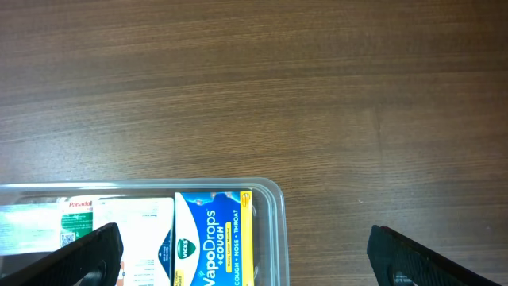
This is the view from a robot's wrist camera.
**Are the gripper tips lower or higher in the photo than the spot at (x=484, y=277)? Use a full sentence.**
The gripper tips are higher in the photo.

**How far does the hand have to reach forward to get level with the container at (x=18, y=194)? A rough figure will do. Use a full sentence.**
The gripper's remaining advance to be level with the container at (x=18, y=194) is 17 centimeters.

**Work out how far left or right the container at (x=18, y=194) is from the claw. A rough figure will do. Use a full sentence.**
The lateral move that lines the hand up with the container at (x=18, y=194) is 27 centimeters to the left.

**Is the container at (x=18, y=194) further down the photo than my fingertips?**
No.

